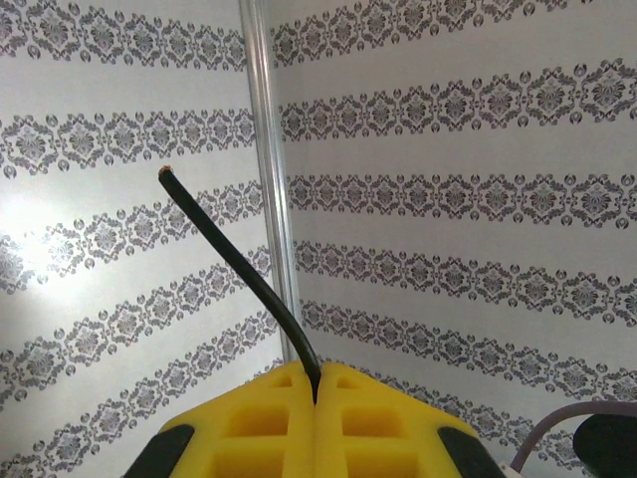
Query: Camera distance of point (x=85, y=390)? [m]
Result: Depth: 0.545 meters.
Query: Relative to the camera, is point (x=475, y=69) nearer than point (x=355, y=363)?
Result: yes
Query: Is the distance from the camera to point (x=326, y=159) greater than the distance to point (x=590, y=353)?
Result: yes
